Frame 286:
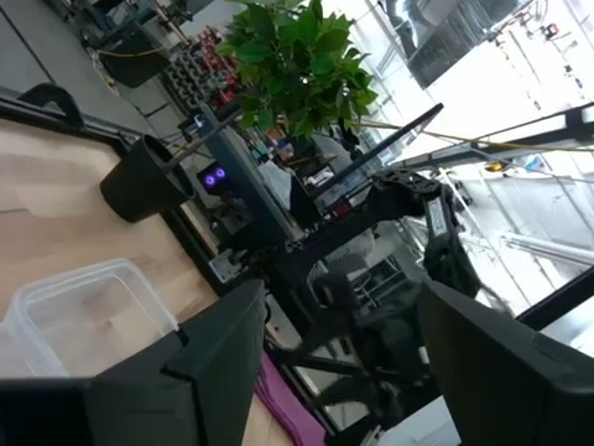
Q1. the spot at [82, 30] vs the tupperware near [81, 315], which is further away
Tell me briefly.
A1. The spot at [82, 30] is farther.

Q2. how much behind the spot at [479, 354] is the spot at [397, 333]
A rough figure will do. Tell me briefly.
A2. I'd say 0.4 meters.

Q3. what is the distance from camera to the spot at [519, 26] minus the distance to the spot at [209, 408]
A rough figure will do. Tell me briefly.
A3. Something like 3.1 meters.

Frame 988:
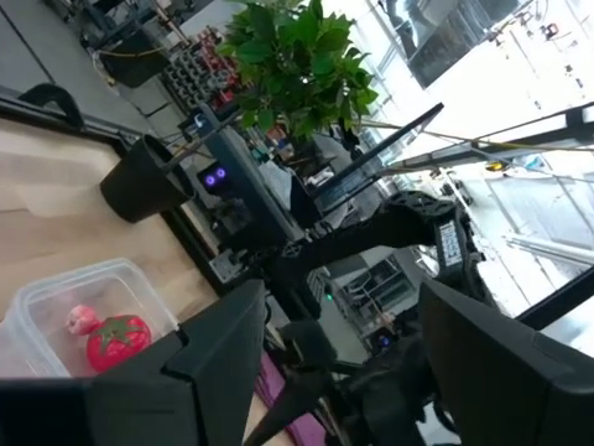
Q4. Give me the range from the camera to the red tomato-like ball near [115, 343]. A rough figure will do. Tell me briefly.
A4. 0.4 meters, roughly.

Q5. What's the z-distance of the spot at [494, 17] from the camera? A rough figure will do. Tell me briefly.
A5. Roughly 3.2 meters from the viewpoint.

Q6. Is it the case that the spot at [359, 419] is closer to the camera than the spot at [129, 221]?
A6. yes

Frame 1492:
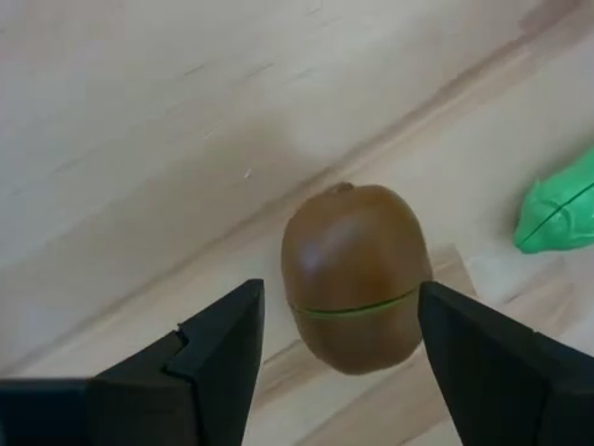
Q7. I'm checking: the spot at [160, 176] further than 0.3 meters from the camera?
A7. no

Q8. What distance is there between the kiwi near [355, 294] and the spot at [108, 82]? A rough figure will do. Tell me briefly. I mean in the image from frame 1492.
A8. I'd say 0.1 meters.

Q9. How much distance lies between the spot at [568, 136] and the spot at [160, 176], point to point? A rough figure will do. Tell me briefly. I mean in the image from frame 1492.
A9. My estimate is 0.2 meters.

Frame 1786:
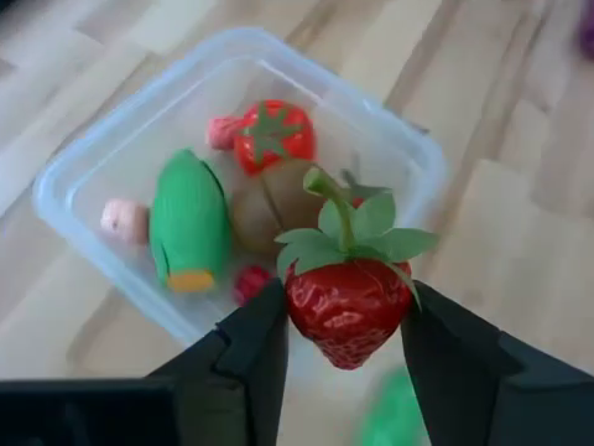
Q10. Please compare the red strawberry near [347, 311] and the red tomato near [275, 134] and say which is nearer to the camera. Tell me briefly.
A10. It looks like the red strawberry is nearer.

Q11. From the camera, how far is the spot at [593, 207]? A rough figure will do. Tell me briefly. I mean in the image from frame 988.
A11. It's 3.4 meters away.

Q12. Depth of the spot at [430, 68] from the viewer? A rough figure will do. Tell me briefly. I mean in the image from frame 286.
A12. Depth: 4.1 meters.

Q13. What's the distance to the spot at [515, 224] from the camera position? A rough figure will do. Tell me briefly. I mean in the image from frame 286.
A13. About 4.4 meters from the camera.

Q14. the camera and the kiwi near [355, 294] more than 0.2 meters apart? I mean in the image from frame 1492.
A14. no

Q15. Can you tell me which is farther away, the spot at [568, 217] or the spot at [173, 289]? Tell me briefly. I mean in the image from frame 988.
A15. I think the spot at [568, 217].

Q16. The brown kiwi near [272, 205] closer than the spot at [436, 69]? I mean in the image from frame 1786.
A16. yes

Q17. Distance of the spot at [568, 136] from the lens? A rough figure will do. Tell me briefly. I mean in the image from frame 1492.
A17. About 0.2 meters from the camera.

